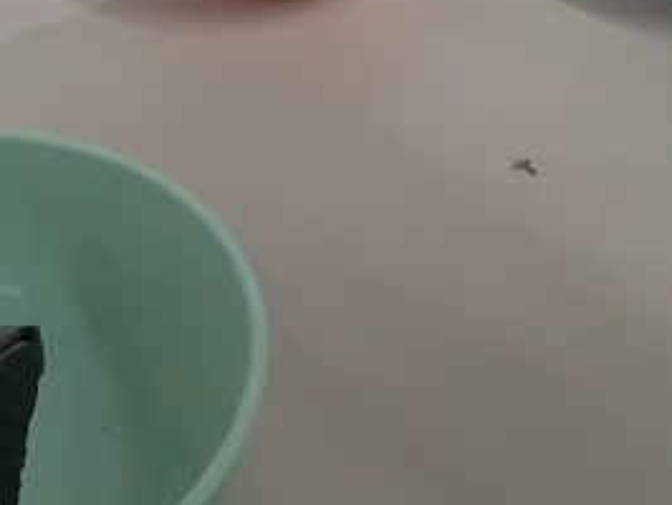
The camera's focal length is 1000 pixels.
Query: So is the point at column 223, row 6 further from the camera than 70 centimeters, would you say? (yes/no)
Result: no
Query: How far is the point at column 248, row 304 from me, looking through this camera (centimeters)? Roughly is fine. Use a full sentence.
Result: The point at column 248, row 304 appears at a camera distance of 18 centimeters.
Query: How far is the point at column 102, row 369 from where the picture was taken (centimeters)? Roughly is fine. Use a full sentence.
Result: The z-distance from the camera to the point at column 102, row 369 is 21 centimeters.
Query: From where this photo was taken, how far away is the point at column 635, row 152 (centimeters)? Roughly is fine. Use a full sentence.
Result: The point at column 635, row 152 has a depth from the camera of 32 centimeters.
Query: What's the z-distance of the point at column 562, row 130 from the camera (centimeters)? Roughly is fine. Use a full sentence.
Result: From the lens, the point at column 562, row 130 is about 33 centimeters away.
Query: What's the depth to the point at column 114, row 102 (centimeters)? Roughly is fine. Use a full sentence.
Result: The point at column 114, row 102 has a depth from the camera of 33 centimeters.
